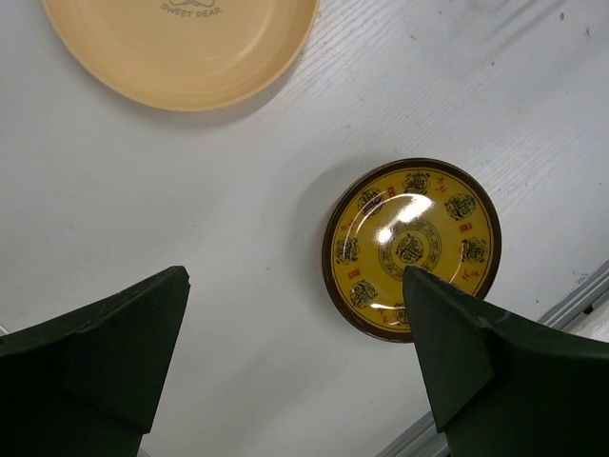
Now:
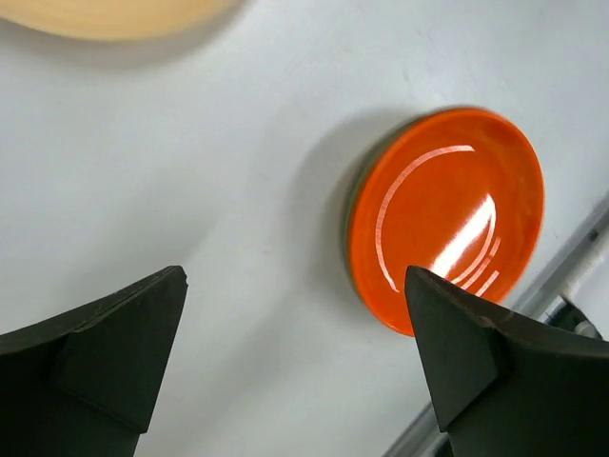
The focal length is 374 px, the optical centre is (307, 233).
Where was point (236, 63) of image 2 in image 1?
[265, 129]
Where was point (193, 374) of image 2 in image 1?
[198, 354]
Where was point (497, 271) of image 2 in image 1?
hidden
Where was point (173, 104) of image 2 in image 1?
[218, 152]
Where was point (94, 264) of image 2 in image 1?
[146, 254]
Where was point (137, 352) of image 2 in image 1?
on the gripper
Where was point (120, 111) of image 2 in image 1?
[183, 153]
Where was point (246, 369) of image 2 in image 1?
[240, 361]
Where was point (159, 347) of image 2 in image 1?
on the gripper
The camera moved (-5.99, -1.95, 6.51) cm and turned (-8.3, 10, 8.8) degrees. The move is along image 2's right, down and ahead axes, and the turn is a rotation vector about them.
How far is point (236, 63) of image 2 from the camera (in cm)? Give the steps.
In image 1: (265, 129)
Lens distortion: small
Corrected for the turn = (265, 129) rotated by (8.3, -10, -8.8) degrees = (171, 76)
Shift in x = 171 - 236 = -65 px
Pixels from centre = 171 - 307 = -136 px
Depth = (focal length · move right - pixels from centre · move ahead) / shift = (374 · (-5.99) - (-136) · 6.51) / (-65) = (-2240.26 - (-885.36)) / (-65) = -1354.9 / (-65) = 20.8 cm
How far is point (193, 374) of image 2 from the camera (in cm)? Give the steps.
In image 1: (198, 354)
Lens distortion: small
Corrected for the turn = (198, 354) rotated by (8.3, -10, -8.8) degrees = (146, 323)
Shift in y = 323 - 374 = -51 px
Pixels from centre = 323 - 233 = 90 px
Depth = (focal length · move down - pixels from centre · move ahead) / shift = (374 · (-1.95) - 90 · 6.51) / (-51) = (-729.3 - 585.9) / (-51) = -1315.2 / (-51) = 25.8 cm
